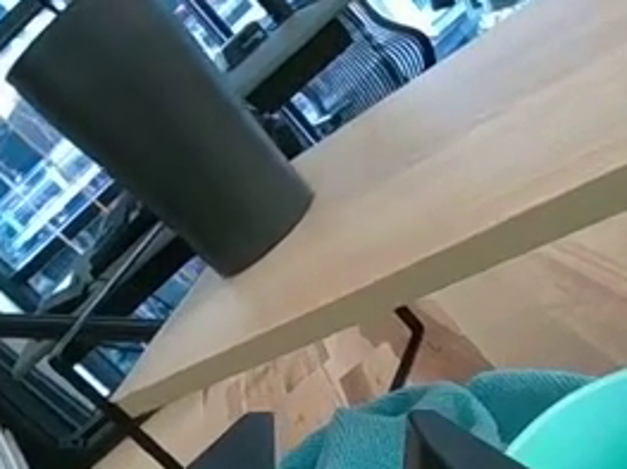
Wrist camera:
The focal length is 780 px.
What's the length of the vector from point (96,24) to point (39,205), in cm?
344.1 centimetres
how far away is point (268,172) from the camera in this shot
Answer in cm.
34.9 centimetres
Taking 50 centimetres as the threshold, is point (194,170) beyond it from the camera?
no
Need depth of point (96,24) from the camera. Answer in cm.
30.6 centimetres
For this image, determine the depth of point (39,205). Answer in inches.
139.2 inches
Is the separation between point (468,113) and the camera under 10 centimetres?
no
